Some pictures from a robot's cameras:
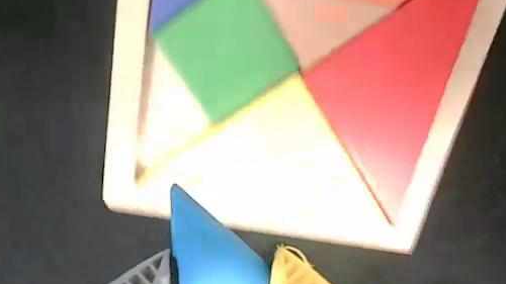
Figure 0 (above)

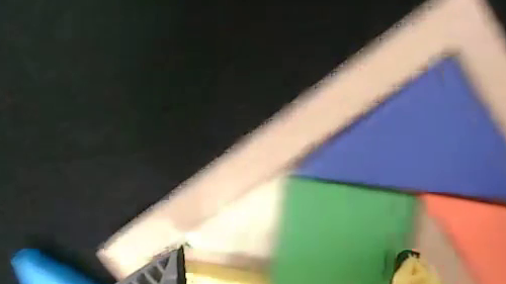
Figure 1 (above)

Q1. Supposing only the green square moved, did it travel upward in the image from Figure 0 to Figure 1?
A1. no

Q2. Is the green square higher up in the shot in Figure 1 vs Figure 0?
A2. no

